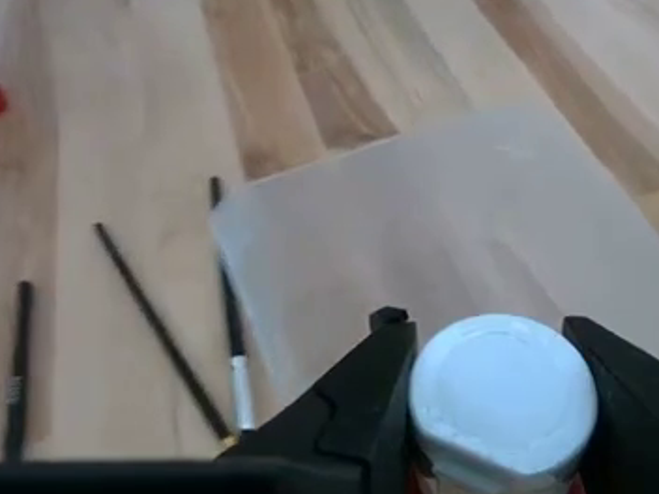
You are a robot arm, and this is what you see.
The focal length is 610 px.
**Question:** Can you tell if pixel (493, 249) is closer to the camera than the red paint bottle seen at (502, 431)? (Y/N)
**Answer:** N

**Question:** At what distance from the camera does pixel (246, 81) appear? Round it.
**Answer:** 0.37 m

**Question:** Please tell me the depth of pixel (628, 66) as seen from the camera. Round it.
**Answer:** 0.34 m

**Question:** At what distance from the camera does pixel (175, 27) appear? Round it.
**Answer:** 0.41 m

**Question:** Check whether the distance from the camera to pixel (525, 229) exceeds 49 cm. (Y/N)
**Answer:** N

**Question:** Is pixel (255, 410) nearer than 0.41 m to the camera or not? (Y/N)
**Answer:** Y

